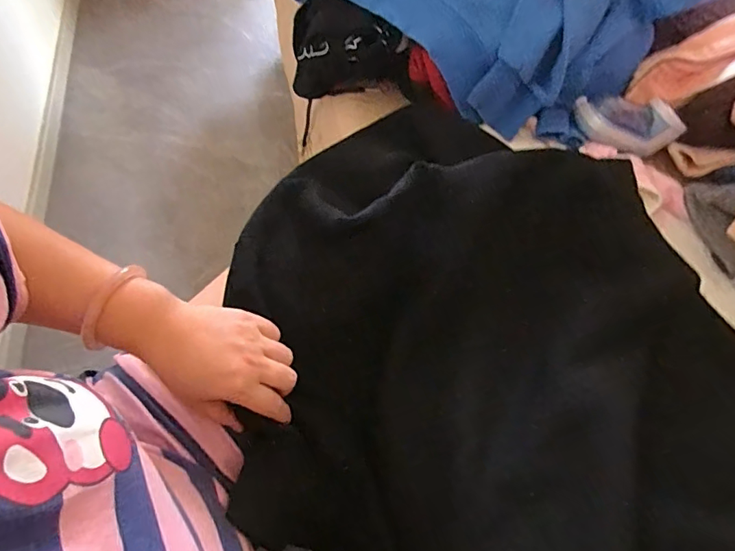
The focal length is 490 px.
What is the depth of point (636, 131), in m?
0.58
